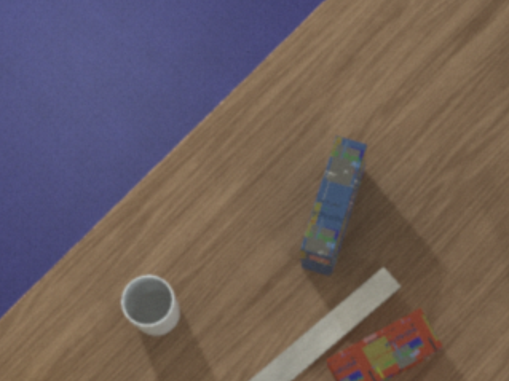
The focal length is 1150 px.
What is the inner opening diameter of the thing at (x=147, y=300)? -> about 4.6 centimeters
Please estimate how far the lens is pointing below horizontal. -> about 72°
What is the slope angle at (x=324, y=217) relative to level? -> about 0°
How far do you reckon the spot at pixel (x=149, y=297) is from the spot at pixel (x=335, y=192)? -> about 21.8 centimeters
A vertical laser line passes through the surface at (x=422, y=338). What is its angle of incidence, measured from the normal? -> about 0°
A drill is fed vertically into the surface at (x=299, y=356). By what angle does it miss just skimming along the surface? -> about 90°
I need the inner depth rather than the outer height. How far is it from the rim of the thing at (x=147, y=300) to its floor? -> about 5.5 centimeters
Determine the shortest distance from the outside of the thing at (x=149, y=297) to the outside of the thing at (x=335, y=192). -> about 12.7 centimeters
